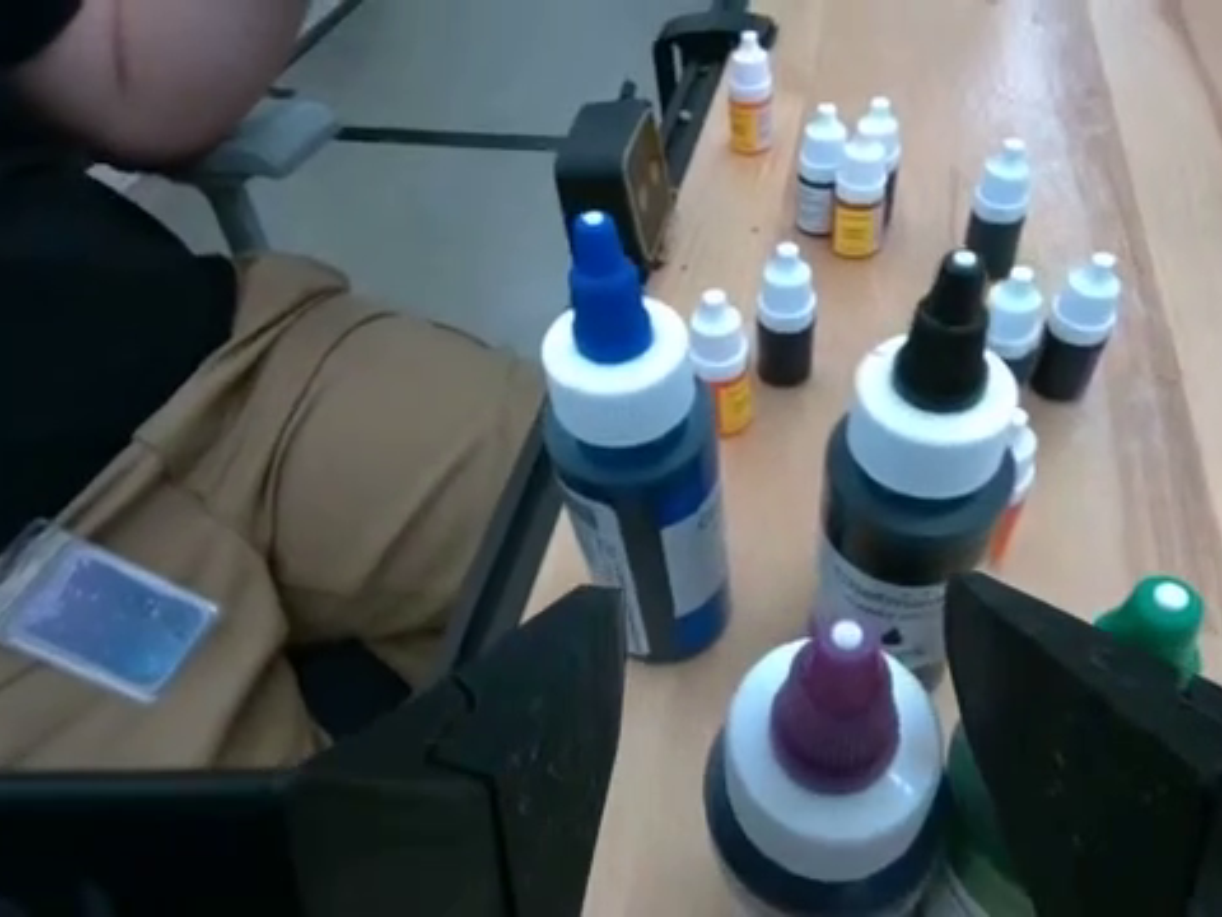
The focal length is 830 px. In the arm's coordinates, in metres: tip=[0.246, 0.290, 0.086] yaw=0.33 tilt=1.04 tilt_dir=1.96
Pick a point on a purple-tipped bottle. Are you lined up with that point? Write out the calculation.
Purple-tipped bottle: at (833, 739)
Where the gripper would land, going straight down: (806, 821)
Gap right in the image ≈ 0.004 m
Gap up in the image ≈ -0.018 m (as if seen from straight overhead; perspective puts the point's pixel above the landing spot)
Image right, in the arm's axes = (cos(yaw), sin(yaw)) = (cos(0.33), sin(0.33)) = (0.946, 0.324)
Image up, in the arm's axes = (-sin(yaw), cos(yaw)) = (-0.324, 0.946)
Move = gap right × image right + gap up × image up = 0.004 × (0.946, 0.324) + (-0.018) × (-0.324, 0.946) = (0.010, -0.016) m
Goal = tip + move = (0.246, 0.290) + (0.010, -0.016) = (0.256, 0.274) m
Distance to move = √(0.010² + (-0.016)²) = 0.019 m
Lined up (within 0.02 m)? 0.019 < 0.02, so yes
